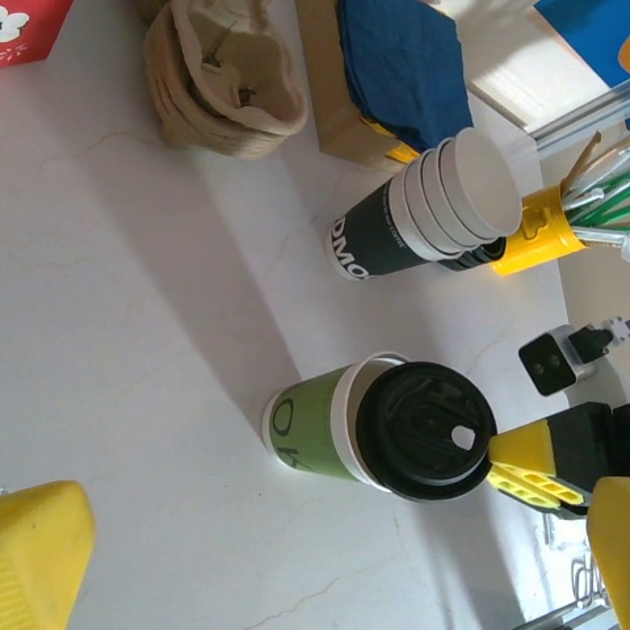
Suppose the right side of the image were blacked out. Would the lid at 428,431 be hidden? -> yes
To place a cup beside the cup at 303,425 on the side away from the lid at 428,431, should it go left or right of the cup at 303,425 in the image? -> left
